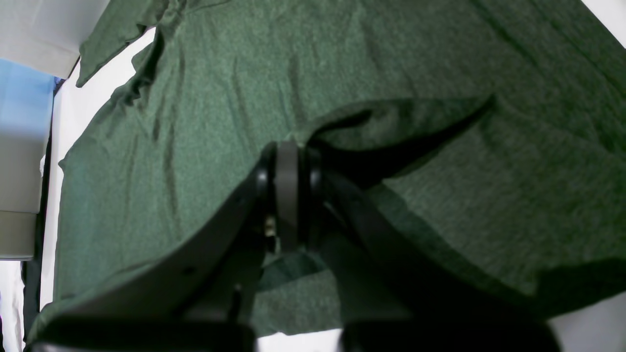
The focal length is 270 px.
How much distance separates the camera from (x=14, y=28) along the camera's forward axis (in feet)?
1.680

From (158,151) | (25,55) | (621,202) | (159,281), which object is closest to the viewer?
(159,281)

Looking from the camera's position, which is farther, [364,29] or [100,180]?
[100,180]

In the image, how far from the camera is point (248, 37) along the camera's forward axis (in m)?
0.229

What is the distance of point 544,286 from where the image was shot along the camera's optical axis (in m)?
0.092

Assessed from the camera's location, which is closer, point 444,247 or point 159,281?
point 159,281

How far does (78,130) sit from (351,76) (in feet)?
1.829

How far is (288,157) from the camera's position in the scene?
9.8cm

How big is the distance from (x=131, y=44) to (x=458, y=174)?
481 mm

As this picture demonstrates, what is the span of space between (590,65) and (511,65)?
0.026m

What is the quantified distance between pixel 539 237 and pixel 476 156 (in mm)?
36

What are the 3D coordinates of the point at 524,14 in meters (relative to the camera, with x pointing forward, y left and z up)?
(0.118, -0.095, 0.072)

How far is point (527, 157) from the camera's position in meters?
0.101

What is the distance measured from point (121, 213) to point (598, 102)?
409mm

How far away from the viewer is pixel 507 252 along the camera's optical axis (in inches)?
3.90

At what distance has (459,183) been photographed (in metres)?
0.111

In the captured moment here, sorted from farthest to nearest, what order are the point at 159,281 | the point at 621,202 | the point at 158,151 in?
the point at 158,151 → the point at 621,202 → the point at 159,281

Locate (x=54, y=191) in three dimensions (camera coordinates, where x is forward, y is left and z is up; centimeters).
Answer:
(53.0, 51.4, -3.1)

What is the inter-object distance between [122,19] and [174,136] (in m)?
0.324

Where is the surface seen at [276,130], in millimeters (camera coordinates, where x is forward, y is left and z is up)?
(191, 25, 33)

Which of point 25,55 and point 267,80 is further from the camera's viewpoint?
point 25,55

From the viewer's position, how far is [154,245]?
0.261 m

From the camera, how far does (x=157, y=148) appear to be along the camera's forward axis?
0.939 feet
